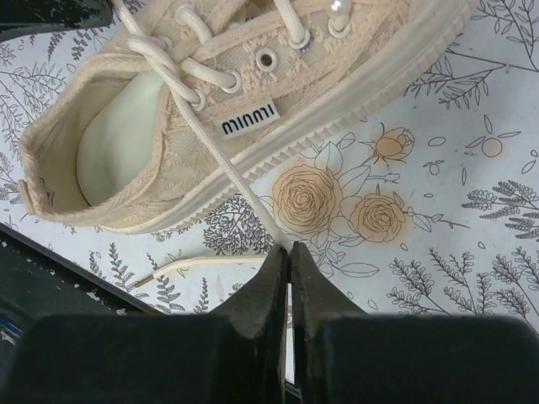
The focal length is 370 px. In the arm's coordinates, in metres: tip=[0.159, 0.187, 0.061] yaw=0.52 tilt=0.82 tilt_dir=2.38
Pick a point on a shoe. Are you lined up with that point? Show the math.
Shoe: pixel (227, 80)
Spot straight below the gripper: (321, 228)
Offset right in the image ≈ -0.021 m
Offset up in the image ≈ 0.067 m
Image right, in the arm's axes = (cos(yaw), sin(yaw)) = (cos(0.52), sin(0.52)) = (0.868, 0.497)
Image up, in the arm's axes = (-sin(yaw), cos(yaw)) = (-0.497, 0.868)
Move = offset right · image right + offset up · image up = -0.021 · (0.868, 0.497) + 0.067 · (-0.497, 0.868) = (-0.052, 0.048) m
Target = tip + move = (0.159, 0.187) + (-0.052, 0.048) = (0.107, 0.235) m
Distance to move = √((-0.052)² + 0.048²) = 0.071 m
Lined up (within 0.02 m)? 0.071 ≥ 0.02, so no
